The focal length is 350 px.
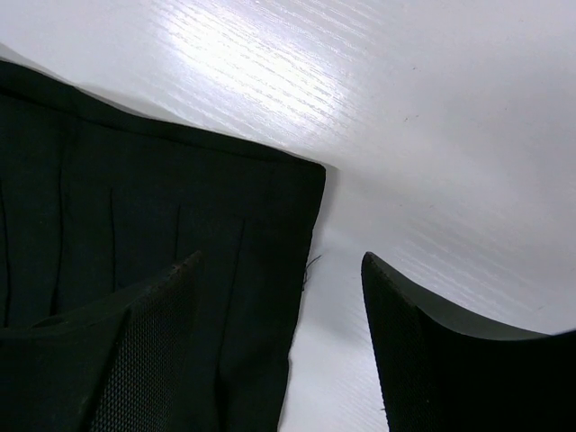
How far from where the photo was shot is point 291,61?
167mm

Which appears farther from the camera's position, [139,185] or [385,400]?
[139,185]

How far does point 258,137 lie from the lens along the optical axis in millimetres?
181

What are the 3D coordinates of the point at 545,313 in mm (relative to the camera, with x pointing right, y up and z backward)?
(123, -49, -172)

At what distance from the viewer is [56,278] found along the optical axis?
23.6 centimetres

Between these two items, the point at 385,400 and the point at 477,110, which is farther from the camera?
the point at 477,110

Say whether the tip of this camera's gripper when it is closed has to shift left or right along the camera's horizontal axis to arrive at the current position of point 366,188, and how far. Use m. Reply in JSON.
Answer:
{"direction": "right", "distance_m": 0.041}

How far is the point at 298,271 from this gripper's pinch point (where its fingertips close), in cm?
4.6

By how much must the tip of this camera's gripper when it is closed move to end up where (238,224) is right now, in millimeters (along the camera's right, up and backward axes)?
(-25, 13, -43)

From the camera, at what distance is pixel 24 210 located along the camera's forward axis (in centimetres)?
22.5

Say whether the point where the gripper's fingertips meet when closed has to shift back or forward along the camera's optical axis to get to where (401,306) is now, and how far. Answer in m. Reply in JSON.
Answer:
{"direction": "back", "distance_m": 0.060}

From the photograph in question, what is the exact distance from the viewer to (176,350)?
0.370 ft

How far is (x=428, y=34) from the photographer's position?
151 mm

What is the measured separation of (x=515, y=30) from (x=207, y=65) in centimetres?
13.9

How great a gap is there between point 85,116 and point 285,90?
0.116m

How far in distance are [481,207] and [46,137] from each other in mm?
240

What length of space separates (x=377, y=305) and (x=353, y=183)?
0.247 feet

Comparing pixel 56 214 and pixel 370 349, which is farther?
pixel 56 214

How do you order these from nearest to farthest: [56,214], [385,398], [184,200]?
[385,398]
[184,200]
[56,214]

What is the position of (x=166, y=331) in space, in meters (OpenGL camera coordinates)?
(-0.038, -0.035, -0.103)

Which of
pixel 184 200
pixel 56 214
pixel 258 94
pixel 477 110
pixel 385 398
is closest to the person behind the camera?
pixel 385 398

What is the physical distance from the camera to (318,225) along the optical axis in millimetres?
186

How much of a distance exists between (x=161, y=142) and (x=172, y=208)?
37 millimetres

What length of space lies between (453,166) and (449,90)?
0.112 ft

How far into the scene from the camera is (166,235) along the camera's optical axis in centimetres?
20.5

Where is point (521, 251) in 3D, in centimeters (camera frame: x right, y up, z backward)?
(10.7, -1.8, -16.6)

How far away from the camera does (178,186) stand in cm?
19.3
